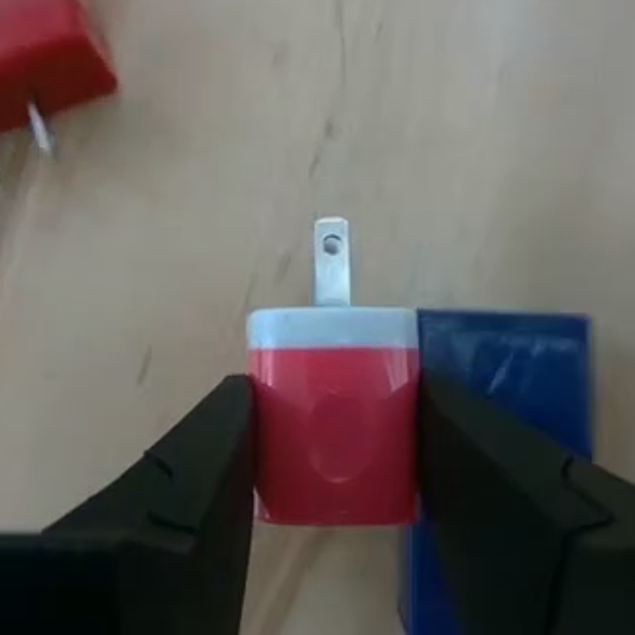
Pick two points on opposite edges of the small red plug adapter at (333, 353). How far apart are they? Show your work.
Actual size ≈ 4.7 cm
Edge pixels: (333, 219), (333, 523)
Size in the image = 523 - 219 = 304 px
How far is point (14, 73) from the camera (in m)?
0.121
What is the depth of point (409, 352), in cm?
9.4
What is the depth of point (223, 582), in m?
0.070
